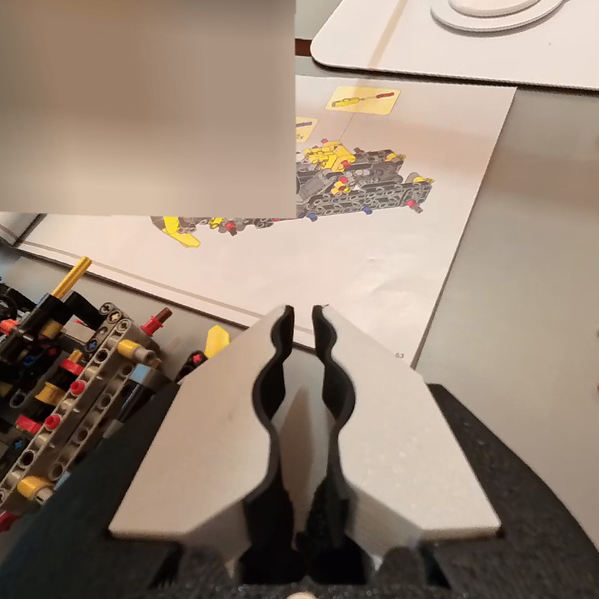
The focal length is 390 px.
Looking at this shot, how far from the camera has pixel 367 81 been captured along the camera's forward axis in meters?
0.28

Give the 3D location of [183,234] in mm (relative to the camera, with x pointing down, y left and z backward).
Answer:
(-35, 67, -236)

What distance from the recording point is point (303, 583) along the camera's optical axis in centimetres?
12.8

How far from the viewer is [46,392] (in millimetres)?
165

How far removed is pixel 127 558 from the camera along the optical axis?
56 mm

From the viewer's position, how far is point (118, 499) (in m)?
0.07

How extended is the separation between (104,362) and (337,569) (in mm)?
125

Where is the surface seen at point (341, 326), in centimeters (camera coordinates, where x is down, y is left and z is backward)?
(0.9, -1.3, -11.8)

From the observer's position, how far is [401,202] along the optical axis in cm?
21.5

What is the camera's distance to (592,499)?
4.90 inches

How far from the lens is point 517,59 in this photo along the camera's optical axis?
257 millimetres

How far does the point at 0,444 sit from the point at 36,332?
0.05 metres

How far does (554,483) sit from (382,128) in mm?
210

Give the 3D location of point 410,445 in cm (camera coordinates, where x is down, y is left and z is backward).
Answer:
(3.0, -2.3, -7.5)

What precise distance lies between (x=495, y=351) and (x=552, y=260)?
54 mm

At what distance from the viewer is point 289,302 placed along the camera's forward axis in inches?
7.68
